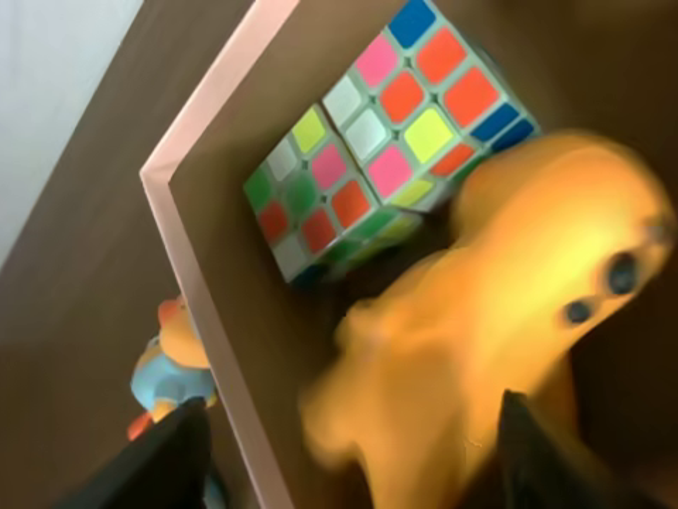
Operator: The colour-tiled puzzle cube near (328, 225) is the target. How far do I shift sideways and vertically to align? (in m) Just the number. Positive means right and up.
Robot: [-0.006, +0.003]
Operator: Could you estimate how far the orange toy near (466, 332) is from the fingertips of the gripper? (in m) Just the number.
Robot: 0.059
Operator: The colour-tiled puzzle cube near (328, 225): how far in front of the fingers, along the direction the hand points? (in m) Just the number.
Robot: 0.105
